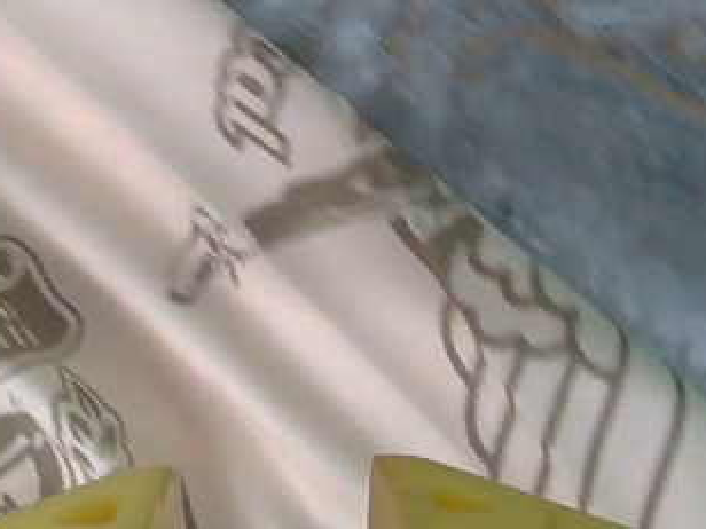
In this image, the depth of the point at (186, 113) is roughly 162 millimeters.
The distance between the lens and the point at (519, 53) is 157 millimeters.
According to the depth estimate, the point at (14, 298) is 161 millimeters from the camera.
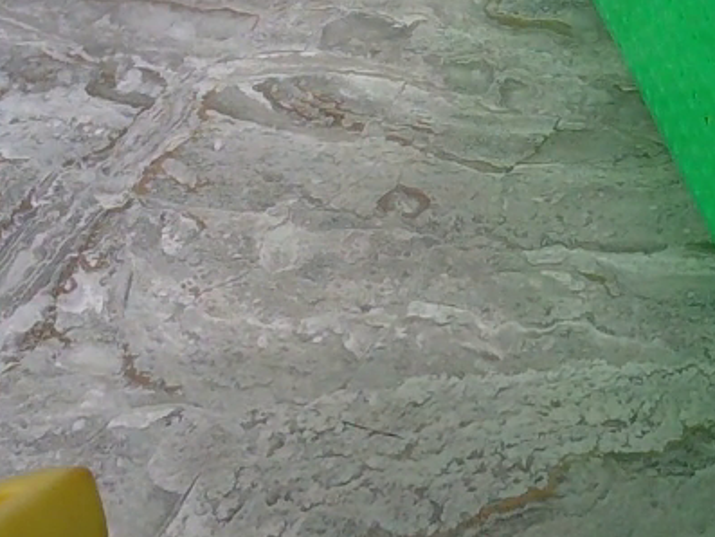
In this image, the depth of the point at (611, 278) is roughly 179 millimeters.
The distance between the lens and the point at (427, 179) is 203 millimeters.
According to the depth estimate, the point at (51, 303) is 191 millimeters from the camera.
